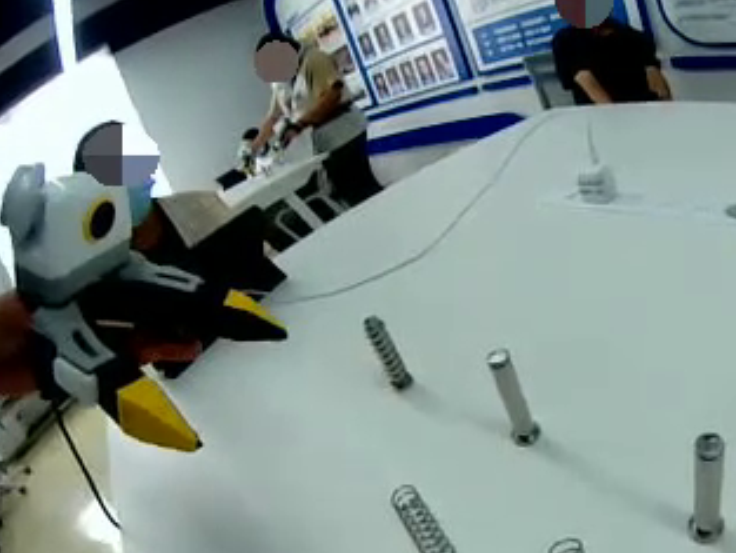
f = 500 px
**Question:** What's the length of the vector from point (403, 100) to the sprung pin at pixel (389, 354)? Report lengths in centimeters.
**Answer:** 349.8

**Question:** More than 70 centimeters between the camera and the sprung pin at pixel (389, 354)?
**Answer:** no

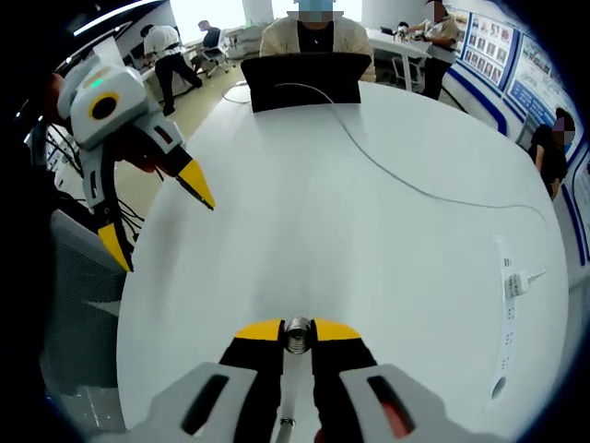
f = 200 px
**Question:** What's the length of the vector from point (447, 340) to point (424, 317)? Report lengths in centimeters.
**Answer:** 5.0

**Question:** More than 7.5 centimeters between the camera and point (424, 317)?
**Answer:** yes

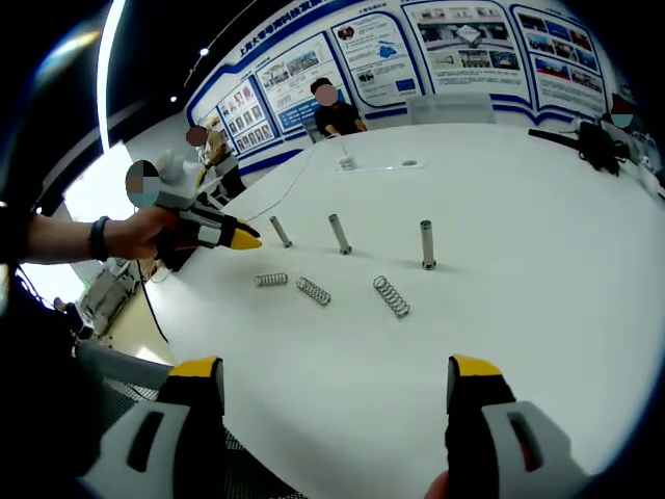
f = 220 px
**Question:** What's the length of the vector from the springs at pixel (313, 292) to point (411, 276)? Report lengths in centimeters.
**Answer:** 11.4

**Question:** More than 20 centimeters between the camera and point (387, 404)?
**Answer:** no

